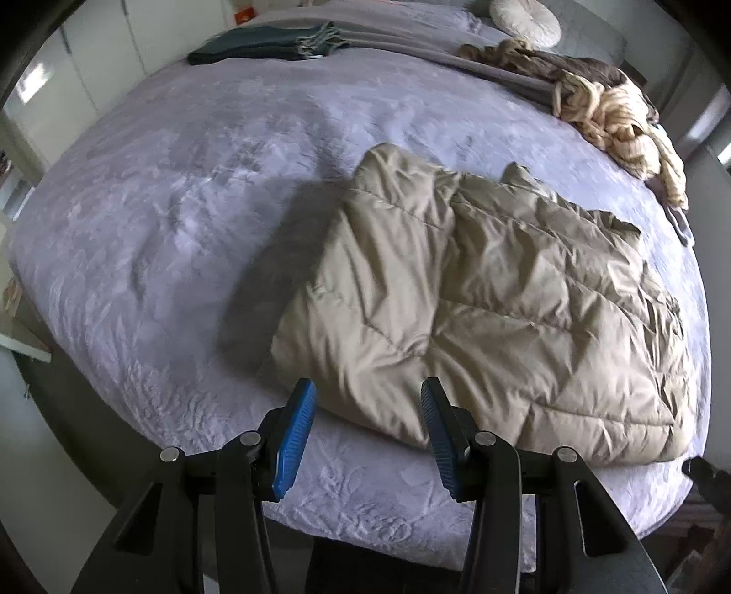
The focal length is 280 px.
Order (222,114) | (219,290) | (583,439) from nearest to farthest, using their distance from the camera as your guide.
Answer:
(583,439) < (219,290) < (222,114)

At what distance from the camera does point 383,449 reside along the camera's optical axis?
0.637ft

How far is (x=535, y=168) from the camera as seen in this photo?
0.38m

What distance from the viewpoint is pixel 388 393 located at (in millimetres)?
172

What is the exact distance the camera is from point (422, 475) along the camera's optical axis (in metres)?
0.19

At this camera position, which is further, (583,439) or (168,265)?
(168,265)

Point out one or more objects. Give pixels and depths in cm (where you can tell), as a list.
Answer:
- beige quilted puffer coat [493,301]: 20.5 cm
- round cushion [526,21]
- lilac bedspread [160,220]: 25.8 cm

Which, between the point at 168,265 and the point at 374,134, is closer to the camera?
the point at 168,265

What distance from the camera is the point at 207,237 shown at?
256 mm

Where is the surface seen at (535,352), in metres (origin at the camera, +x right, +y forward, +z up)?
(0.125, 0.180, -0.031)

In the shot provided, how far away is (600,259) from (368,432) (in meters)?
0.28

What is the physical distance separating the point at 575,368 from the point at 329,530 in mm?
226

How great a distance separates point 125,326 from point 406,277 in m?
0.28

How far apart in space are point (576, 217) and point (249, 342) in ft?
1.19

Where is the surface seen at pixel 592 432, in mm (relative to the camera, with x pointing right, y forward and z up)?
(176, 149, -95)

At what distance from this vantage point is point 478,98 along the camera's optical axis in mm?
436

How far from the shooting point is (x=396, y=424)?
0.17 meters

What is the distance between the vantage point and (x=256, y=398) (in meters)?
0.21
